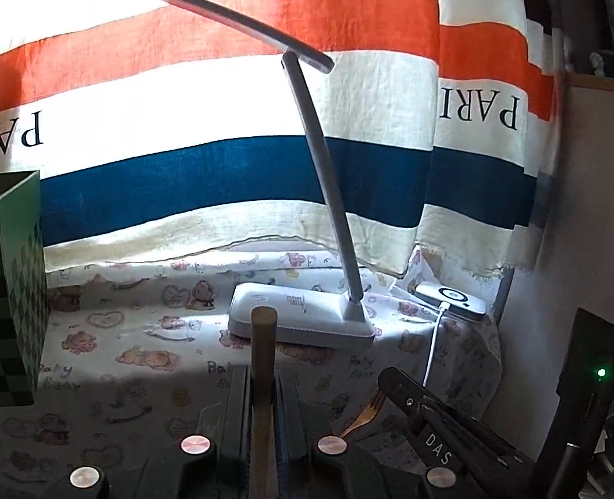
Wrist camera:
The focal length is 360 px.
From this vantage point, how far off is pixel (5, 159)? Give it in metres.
0.227 metres.
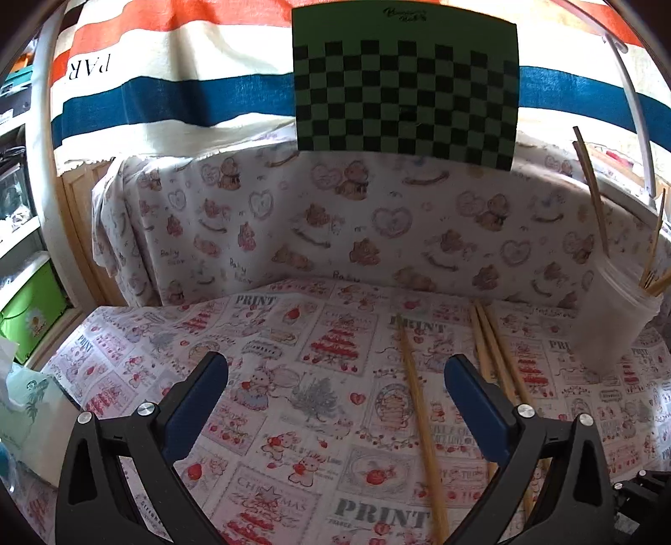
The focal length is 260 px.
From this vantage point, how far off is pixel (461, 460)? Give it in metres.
0.120 metres.
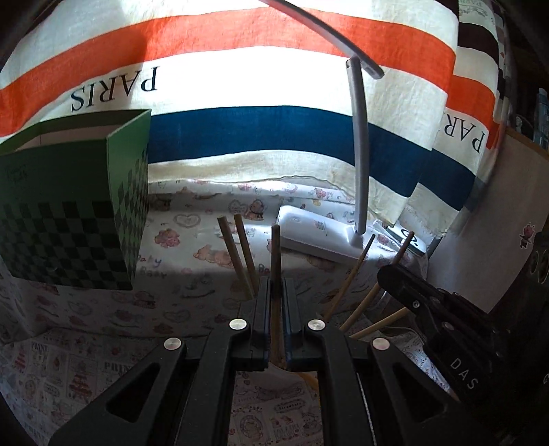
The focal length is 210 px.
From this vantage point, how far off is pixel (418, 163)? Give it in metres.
0.194 metres.
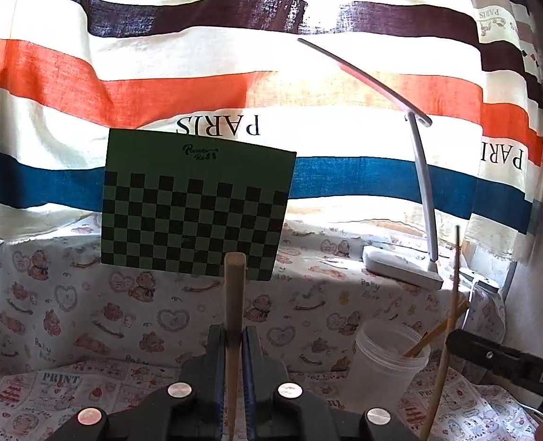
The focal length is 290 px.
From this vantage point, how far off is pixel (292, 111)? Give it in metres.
0.419 metres.
